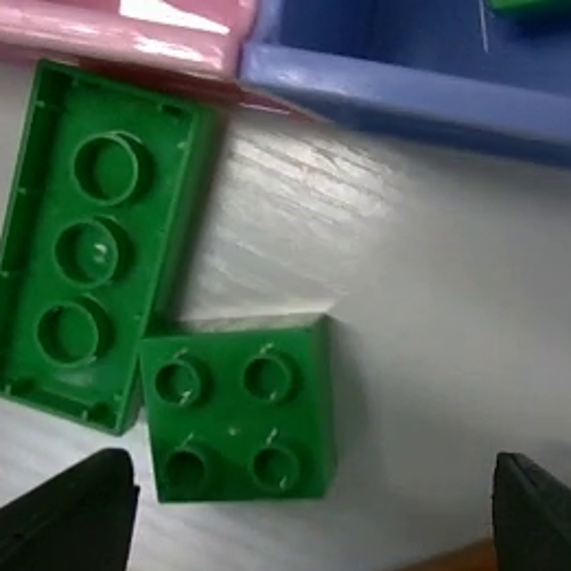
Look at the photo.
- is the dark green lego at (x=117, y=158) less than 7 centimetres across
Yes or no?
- Yes.
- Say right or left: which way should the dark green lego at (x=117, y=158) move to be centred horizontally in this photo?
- Right.
